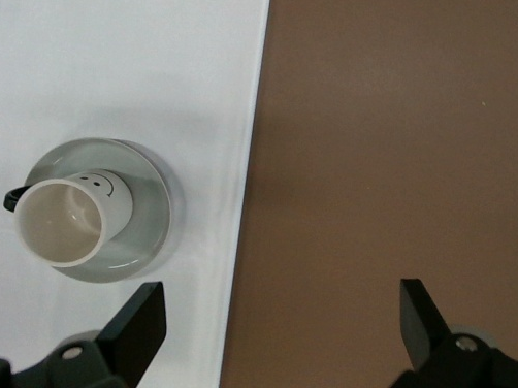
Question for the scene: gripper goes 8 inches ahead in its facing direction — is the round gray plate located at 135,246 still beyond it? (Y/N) Y
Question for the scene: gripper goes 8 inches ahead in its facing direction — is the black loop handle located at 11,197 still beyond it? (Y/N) Y
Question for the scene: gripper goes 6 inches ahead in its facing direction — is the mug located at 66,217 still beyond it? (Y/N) Y
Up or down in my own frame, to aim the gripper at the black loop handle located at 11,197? down
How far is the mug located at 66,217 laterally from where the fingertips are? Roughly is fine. 28 centimeters to the left
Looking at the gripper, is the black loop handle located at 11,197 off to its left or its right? left
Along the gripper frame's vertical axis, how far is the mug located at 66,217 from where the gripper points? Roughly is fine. 7 centimeters down
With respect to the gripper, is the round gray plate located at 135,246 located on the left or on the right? left
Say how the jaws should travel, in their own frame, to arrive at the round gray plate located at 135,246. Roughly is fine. 21 centimeters to the left, 11 centimeters down and 33 centimeters forward
